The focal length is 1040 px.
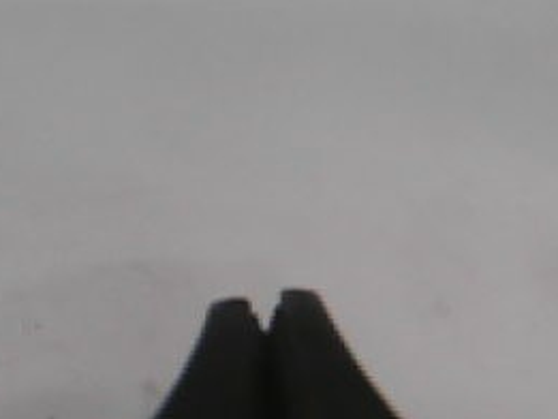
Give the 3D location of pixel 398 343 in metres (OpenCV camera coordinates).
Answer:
(0.017, 0.019, 0.152)

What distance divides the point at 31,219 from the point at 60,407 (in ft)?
0.09

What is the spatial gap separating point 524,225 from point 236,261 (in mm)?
42

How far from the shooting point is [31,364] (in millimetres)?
151

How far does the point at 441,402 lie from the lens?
0.497 feet

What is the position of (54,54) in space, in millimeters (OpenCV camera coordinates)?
(-33, -23, 153)

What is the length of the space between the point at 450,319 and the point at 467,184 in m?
0.02

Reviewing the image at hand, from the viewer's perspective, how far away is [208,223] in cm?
15.3

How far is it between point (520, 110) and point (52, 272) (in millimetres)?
72

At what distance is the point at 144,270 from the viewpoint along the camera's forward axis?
0.500 ft

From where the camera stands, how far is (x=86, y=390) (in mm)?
151

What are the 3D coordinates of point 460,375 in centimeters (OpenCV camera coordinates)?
(2.6, 2.3, 15.2)

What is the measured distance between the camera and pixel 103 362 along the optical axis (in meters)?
0.15

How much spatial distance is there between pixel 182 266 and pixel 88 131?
0.02 metres

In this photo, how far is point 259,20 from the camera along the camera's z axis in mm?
155

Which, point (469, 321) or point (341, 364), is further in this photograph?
point (469, 321)

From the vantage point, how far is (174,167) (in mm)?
153

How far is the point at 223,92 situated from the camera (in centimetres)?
15.4

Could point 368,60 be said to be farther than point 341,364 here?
Yes
